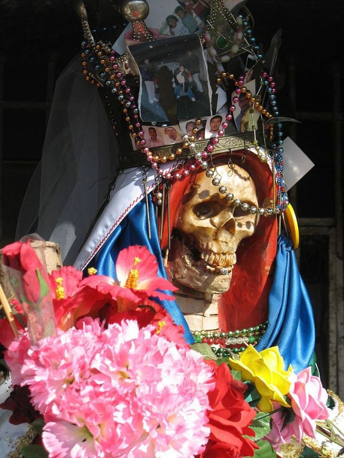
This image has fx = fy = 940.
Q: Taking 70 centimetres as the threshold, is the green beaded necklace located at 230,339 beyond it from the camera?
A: yes
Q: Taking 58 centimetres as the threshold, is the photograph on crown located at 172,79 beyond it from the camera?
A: yes
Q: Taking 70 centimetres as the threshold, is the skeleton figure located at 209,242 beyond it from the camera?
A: yes
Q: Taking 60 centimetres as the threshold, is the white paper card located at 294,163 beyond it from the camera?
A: yes
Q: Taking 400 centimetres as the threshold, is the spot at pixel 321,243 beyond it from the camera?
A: no
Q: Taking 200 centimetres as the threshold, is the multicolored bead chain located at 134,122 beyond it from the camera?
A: no
